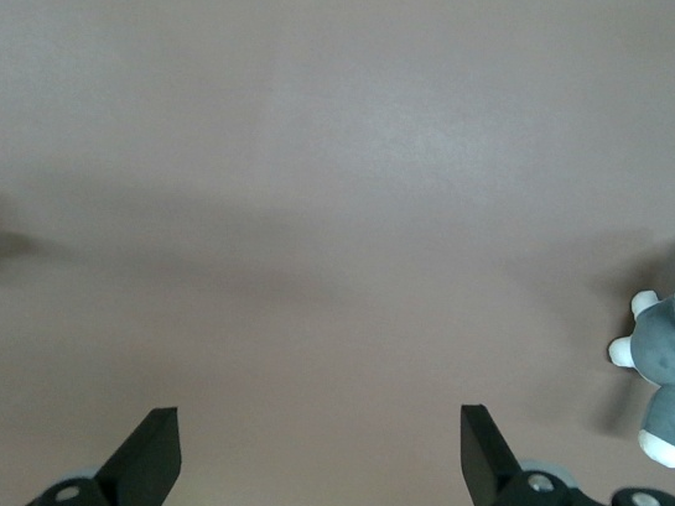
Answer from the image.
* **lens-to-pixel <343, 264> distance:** 626 mm
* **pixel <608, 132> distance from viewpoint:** 595 mm
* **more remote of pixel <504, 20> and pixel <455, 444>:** Pixel <455, 444>
